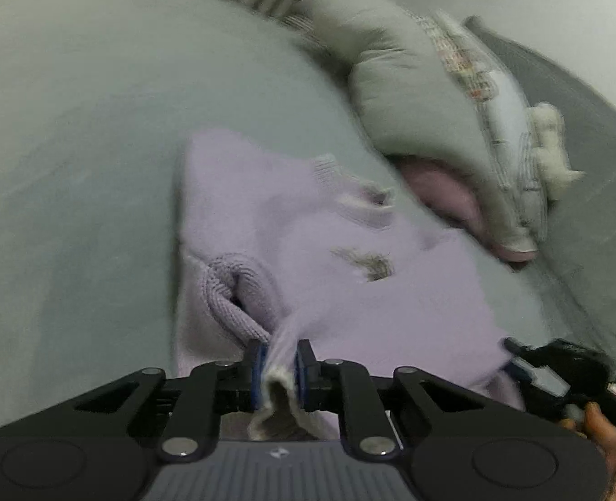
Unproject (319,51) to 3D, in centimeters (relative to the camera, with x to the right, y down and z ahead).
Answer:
(5.7, -76.2, 113.6)

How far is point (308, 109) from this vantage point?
571 millimetres

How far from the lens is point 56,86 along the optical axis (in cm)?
23.6

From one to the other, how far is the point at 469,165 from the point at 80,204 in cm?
62.0

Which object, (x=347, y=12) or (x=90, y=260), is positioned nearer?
(x=90, y=260)

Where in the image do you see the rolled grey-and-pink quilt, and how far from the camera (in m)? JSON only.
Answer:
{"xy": [423, 104], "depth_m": 0.597}

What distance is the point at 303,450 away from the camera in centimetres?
5.8

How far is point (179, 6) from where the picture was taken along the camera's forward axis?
63.6cm

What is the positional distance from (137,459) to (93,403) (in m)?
0.032

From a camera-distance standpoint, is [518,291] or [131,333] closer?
[131,333]

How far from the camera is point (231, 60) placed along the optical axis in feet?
1.724

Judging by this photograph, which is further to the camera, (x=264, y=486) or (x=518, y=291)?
(x=518, y=291)

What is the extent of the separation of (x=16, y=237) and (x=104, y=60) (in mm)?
293

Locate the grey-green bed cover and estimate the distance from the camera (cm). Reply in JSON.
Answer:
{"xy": [52, 145], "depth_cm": 19.7}

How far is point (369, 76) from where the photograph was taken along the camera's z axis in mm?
678

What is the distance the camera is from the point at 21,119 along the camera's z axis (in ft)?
0.623

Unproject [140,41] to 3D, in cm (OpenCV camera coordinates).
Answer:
(-24.5, -32.3, 39.4)

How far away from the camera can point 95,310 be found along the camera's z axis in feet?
0.513

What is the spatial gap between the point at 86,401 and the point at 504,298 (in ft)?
2.336
